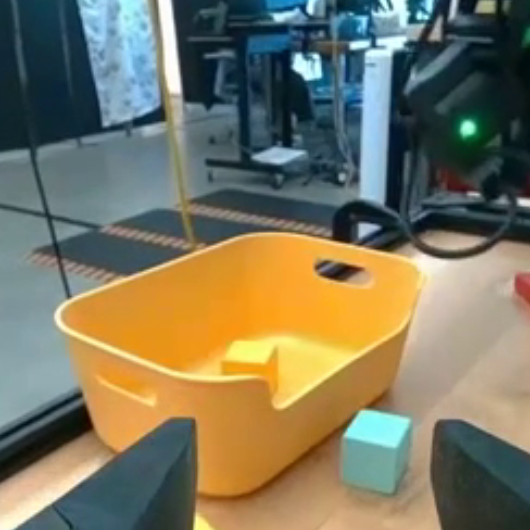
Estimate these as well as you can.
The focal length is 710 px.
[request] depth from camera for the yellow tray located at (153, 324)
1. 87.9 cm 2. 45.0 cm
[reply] 2
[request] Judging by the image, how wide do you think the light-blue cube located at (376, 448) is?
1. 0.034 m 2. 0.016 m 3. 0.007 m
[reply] 1
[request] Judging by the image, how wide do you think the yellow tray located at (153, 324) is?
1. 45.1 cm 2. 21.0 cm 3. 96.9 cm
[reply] 2
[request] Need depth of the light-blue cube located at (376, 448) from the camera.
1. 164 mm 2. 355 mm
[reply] 2
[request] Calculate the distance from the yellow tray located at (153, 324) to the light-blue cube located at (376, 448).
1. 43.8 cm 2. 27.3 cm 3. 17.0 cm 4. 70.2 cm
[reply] 3
